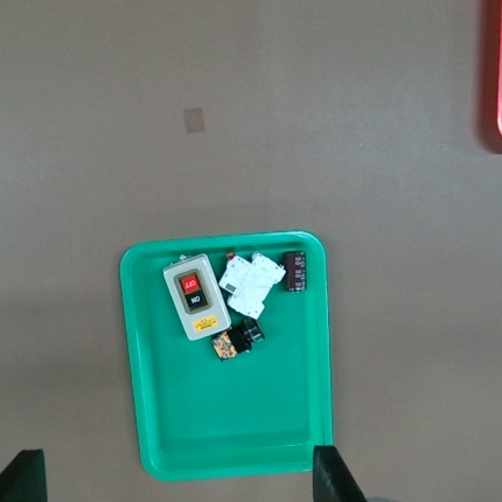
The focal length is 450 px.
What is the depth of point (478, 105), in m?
0.574
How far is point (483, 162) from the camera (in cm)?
58.5
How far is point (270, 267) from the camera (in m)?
0.580
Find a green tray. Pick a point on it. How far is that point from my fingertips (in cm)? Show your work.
Where the fingertips would meet: at (181, 456), depth ~ 16.4 cm
Green tray: at (249, 413), depth ~ 63.8 cm
Ahead = object depth - fingertip depth = 63.8 - 16.4 = 47.4 cm
Right of the fingertips ~ 6.5 cm
Down from the fingertips ~ 11.9 cm
Total distance = sqrt(ahead**2 + right**2 + down**2) = sqrt(47.4**2 + 6.5**2 + 11.9**2) = 49.3 cm
